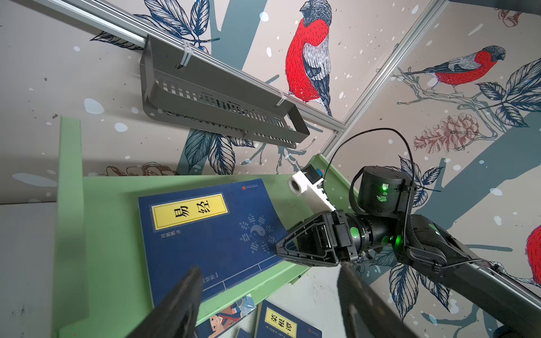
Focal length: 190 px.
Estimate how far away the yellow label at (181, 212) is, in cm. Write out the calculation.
True size ≈ 9.1 cm
Opposite edges: (154, 218), (225, 204)
Size in the image = √((225 - 154)² + (218 - 204)²) = 72 px
Distance from the camera = focal length × true size / size in the image = 190 × 9.1 / 72 = 24.0 cm
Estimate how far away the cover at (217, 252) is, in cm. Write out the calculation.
True size ≈ 12.9 cm
Opposite edges: (207, 187), (223, 290)
Size in the image = √((223 - 207)² + (290 - 187)²) = 104 px
Distance from the camera = focal length × true size / size in the image = 190 × 12.9 / 104 = 23.6 cm
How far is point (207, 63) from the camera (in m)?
0.391
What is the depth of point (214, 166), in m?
0.669
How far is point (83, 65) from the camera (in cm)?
34.2
